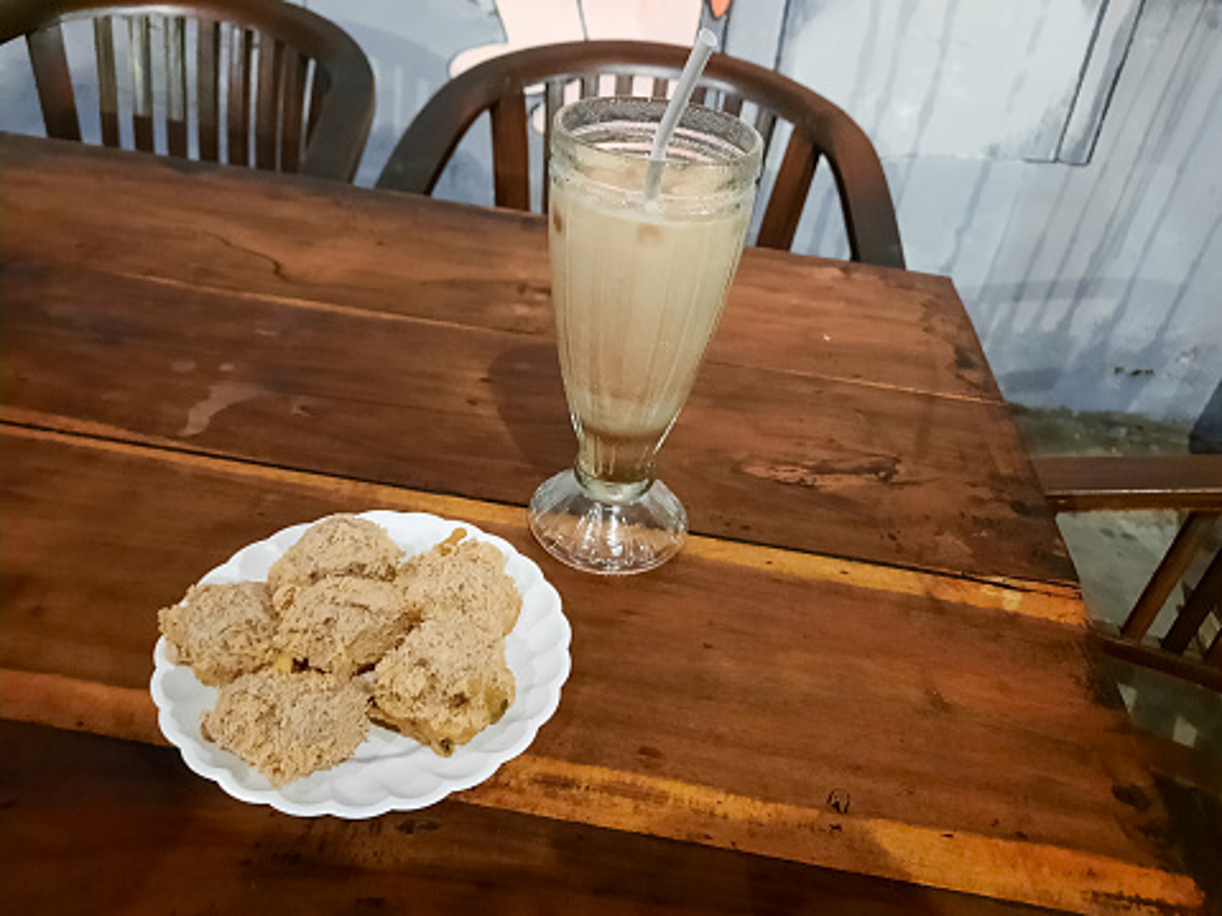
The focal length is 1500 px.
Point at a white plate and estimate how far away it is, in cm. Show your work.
Position in the image: (383, 751)
Endpoints: (179, 746), (567, 654)
Span in pixels = √((567 − 179)² + (746 − 654)²) = 399 px
Actual span ≈ 15.2 cm
Distance = focal length × actual span / span in pixels = 1500 × 15.2 / 399 = 57.1 cm
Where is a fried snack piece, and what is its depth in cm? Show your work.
Position in the image: (289, 723)
Endpoints: (200, 723), (368, 720)
Span in pixels = √((368 − 200)² + (723 − 720)²) = 168 px
Actual span ≈ 6.2 cm
Distance = focal length × actual span / span in pixels = 1500 × 6.2 / 168 = 55.4 cm
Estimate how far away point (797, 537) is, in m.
0.733
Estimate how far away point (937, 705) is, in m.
0.646
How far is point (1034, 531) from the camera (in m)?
0.759
